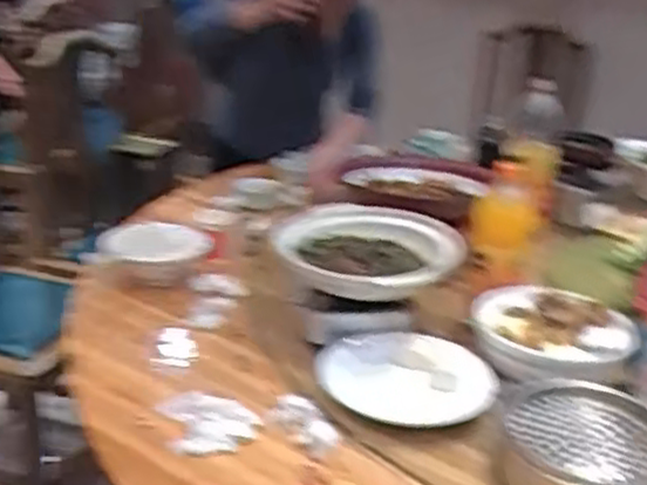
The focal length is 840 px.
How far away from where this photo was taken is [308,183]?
2.01m

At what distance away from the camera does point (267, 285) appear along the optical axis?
1559 mm

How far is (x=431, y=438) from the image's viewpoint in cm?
111.6

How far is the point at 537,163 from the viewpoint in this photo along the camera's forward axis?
2.00 meters

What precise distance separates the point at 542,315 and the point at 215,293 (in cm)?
55.4

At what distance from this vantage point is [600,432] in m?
1.06

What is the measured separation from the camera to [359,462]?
41.97 inches

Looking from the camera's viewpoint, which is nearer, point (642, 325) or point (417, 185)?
point (642, 325)

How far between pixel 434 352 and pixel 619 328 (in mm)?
290

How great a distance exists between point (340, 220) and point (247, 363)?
12.27 inches

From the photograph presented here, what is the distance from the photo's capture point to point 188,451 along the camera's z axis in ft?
3.55

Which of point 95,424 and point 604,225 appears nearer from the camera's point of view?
point 95,424

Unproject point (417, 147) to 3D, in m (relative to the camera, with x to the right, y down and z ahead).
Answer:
(0.271, -0.275, 2.422)

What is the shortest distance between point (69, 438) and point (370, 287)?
1.28m

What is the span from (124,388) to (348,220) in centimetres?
46.6

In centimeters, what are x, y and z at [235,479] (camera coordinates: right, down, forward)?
(-10.9, 29.2, 103.8)

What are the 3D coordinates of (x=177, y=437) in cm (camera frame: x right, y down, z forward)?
(-18.9, 25.2, 109.2)

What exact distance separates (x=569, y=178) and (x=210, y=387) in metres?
1.22

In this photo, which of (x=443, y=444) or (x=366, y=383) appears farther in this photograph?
(x=366, y=383)

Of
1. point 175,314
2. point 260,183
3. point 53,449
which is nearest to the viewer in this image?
point 175,314

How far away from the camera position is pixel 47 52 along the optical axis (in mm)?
1919

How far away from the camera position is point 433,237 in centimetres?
143.7

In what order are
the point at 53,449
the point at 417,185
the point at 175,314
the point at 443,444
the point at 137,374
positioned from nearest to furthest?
the point at 443,444
the point at 137,374
the point at 175,314
the point at 417,185
the point at 53,449
